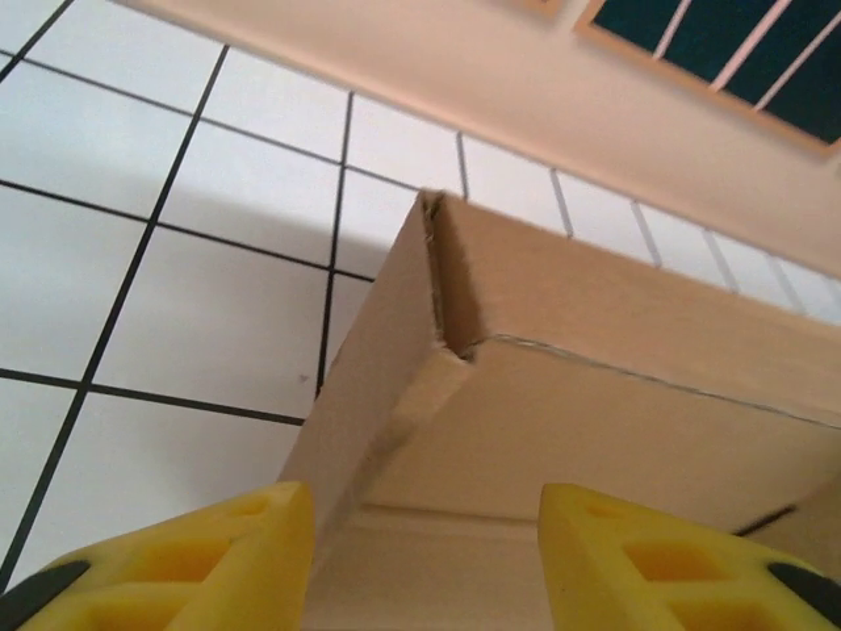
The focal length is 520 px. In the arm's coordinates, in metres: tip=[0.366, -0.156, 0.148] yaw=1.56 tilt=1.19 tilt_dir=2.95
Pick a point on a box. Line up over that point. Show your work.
Box: pixel (515, 358)
Spot straight below the gripper: (266, 627)
Offset right in the picture ≈ 0.009 m
Offset up in the picture ≈ 0.022 m
Picture right, in the arm's axes = (cos(yaw), sin(yaw)) = (cos(1.56), sin(1.56)) = (0.011, 1.000)
Picture up, in the arm's axes = (-sin(yaw), cos(yaw)) = (-1.000, 0.011)
Move = offset right × picture right + offset up × picture up = 0.009 × (0.011, 1.000) + 0.022 × (-1.000, 0.011) = (-0.022, 0.009) m
Target = tip + move = (0.366, -0.156) + (-0.022, 0.009) = (0.344, -0.147) m
Length of the move = √((-0.022)² + 0.009²) = 0.024 m
Lined up before the move (within 0.02 m)? 0.024 ≥ 0.02, so no
